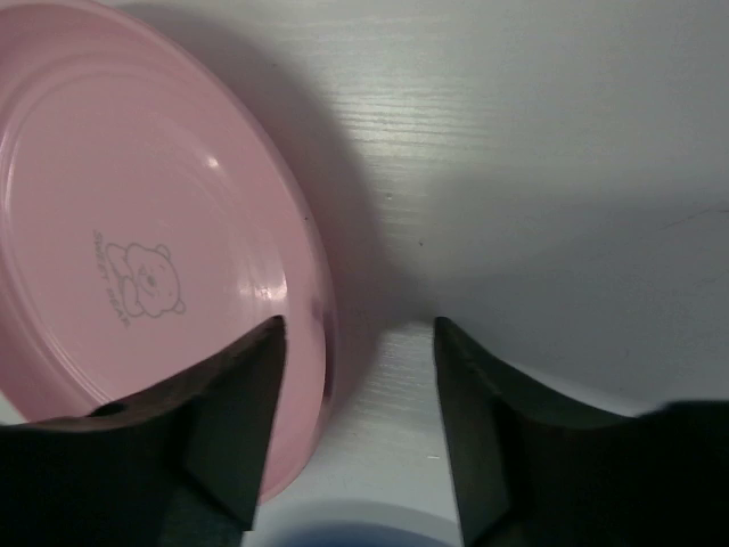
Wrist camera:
closer one? the point at (x=387, y=173) / the point at (x=366, y=488)
point at (x=387, y=173)

From this vantage point, how far off is the point at (x=121, y=202), in mm? Just the number.
177

Is the point at (x=475, y=378) nearer the camera than the point at (x=49, y=187) is? (yes/no)
yes

Find the difference in distance from the camera, the point at (x=59, y=95) versus the point at (x=606, y=301). Report lengths in mm. Just the number.
44

Straight-line distance, the point at (x=59, y=95) to the point at (x=606, y=301), in mm? Just the number.
204

